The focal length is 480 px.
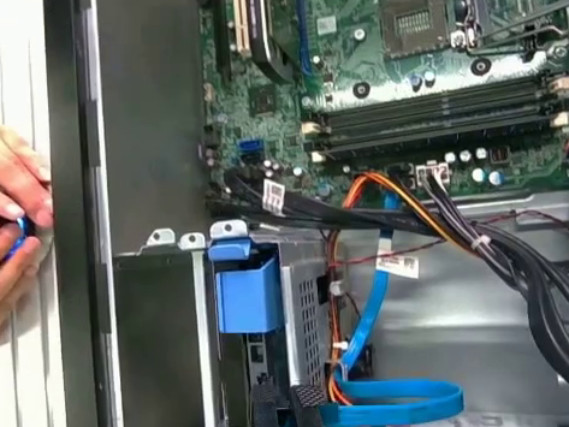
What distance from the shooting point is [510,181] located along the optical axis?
0.301 metres

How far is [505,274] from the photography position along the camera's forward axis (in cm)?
24.6

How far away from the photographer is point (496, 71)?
30.7 centimetres

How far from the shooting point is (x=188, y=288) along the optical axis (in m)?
0.325

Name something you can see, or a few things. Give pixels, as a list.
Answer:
- blue flat cable (401,413)

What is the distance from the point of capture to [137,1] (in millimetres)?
274

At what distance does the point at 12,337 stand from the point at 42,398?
6.8 cm

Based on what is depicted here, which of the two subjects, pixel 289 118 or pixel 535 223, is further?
pixel 289 118

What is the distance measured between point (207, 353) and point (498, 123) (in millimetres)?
220

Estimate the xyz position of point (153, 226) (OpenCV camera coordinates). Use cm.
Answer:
(-7.5, 0.8, 26.8)

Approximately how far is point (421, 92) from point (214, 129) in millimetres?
148

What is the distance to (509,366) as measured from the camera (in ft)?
1.025

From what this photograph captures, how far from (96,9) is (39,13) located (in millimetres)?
296

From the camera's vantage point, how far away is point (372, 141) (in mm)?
322

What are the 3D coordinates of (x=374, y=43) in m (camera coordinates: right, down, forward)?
(0.061, -0.116, 0.332)

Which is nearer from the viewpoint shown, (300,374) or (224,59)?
(300,374)

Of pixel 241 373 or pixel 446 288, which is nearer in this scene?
pixel 241 373

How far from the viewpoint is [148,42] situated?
28.5 centimetres
